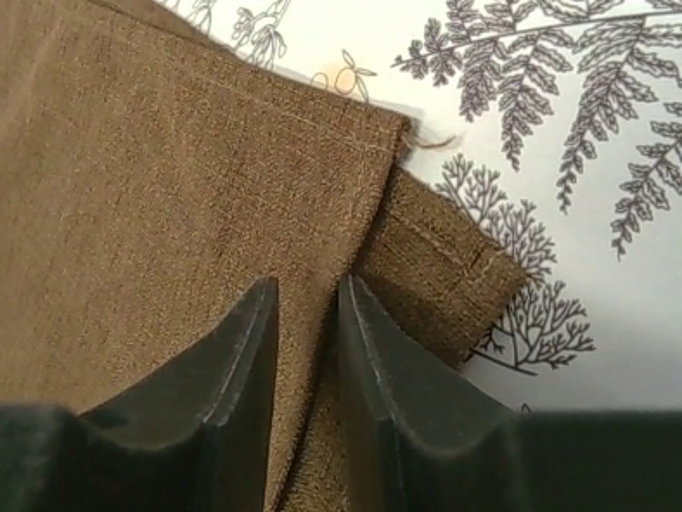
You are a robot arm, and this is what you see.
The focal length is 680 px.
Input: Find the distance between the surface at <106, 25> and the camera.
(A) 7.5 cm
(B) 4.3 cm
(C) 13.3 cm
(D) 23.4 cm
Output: D
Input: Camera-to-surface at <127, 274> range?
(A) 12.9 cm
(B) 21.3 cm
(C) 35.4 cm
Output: B
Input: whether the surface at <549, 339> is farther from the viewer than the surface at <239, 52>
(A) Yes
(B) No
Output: B
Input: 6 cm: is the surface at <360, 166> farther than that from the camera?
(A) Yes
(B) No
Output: A
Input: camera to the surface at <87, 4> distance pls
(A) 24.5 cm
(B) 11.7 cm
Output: A
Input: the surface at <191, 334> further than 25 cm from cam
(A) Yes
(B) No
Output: B
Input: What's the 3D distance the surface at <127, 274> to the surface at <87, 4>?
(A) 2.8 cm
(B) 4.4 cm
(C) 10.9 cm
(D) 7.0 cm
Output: C
